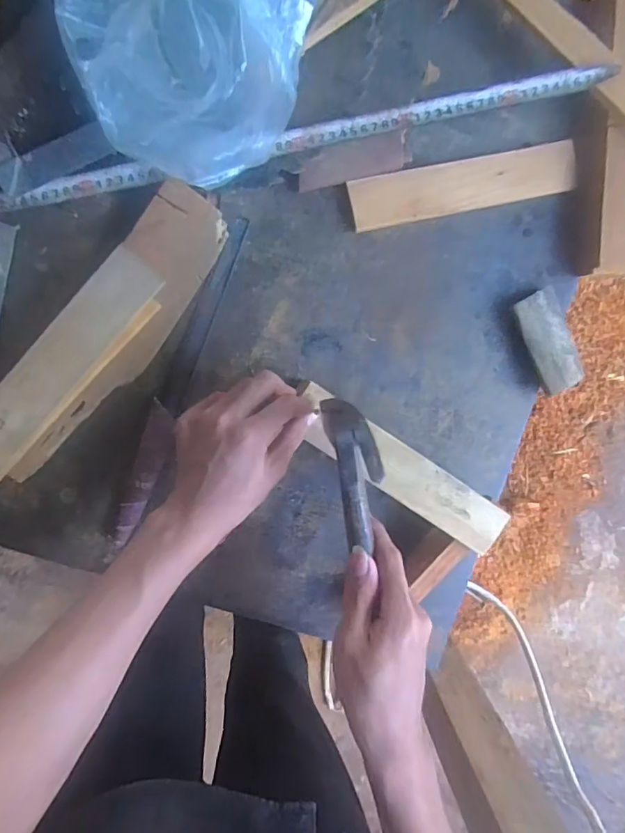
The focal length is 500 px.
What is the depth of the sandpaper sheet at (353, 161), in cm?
47.4
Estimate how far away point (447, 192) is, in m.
0.48
